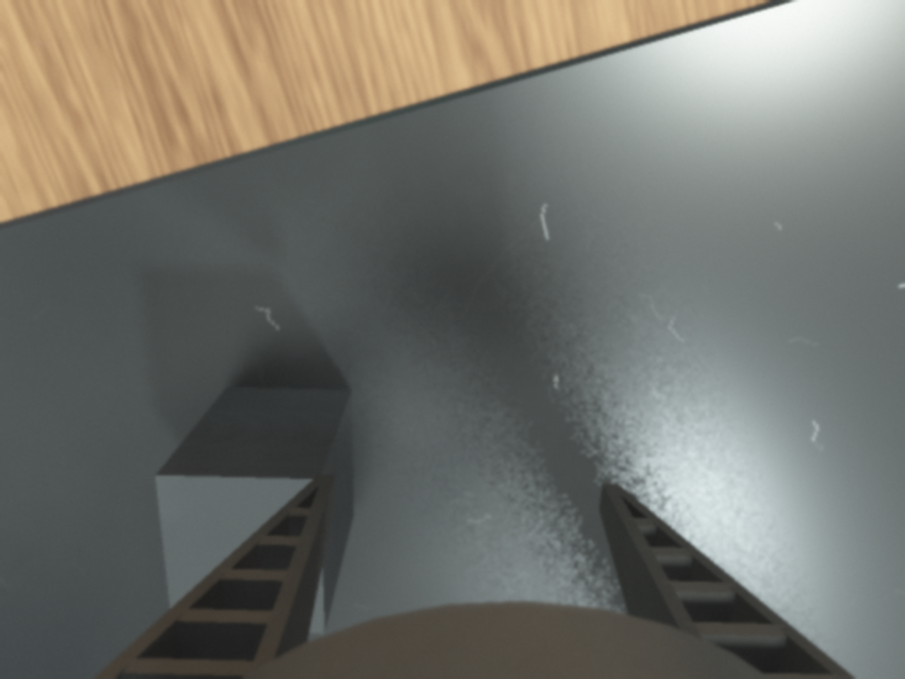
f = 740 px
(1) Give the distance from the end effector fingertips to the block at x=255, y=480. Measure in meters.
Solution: Distance from the claw tips to the block at x=255, y=480 is estimated at 0.050 m.
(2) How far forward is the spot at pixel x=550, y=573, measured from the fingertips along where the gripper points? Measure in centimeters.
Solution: Ignoring sideways offset, the spot at pixel x=550, y=573 is ahead of the fingertips along the tool axis by 5.9 cm.
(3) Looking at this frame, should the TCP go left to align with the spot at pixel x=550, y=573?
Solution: no
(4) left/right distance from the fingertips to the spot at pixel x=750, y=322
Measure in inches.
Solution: To line the gripper up with the spot at pixel x=750, y=322, it needs to move 3.4 in right.
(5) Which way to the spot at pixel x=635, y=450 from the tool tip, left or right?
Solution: With the gripper as reference, the spot at pixel x=635, y=450 sits to the right.
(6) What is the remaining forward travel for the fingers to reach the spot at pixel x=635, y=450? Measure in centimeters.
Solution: The axial distance from the jaws to the spot at pixel x=635, y=450 is 6.0 cm.
